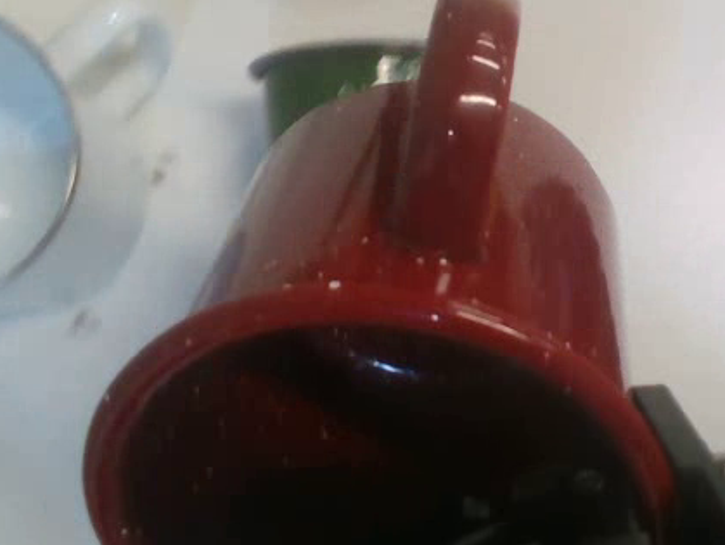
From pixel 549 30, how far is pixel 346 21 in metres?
0.087

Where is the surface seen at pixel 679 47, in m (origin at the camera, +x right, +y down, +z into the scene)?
(0.135, -0.096, 0.440)

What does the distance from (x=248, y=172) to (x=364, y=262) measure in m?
0.314

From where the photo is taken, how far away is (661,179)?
0.435m

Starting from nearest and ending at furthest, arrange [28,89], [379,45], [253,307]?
1. [253,307]
2. [379,45]
3. [28,89]

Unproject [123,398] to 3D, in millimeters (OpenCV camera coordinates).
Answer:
(-33, 18, 151)

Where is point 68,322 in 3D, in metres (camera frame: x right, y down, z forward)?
(-0.121, 0.021, 0.446)

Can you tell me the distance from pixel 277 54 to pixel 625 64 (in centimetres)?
15.7

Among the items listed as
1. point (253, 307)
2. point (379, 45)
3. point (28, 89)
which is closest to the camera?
point (253, 307)

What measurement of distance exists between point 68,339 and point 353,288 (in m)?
0.336

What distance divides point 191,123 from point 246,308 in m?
0.326

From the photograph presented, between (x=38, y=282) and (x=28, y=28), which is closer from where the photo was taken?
(x=38, y=282)

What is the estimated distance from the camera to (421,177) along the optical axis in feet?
0.462

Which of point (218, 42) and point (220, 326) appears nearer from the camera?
point (220, 326)

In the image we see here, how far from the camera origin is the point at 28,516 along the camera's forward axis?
0.441 m

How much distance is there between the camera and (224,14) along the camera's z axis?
1.488 feet

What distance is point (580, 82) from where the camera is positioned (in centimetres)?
44.1

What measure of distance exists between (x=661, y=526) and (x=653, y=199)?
30.7 centimetres

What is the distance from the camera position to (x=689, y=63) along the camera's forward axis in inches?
17.28

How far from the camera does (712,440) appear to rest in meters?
0.424

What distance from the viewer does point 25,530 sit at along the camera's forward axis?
0.441 metres

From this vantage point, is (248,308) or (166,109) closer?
(248,308)

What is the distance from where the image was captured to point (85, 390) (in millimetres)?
443
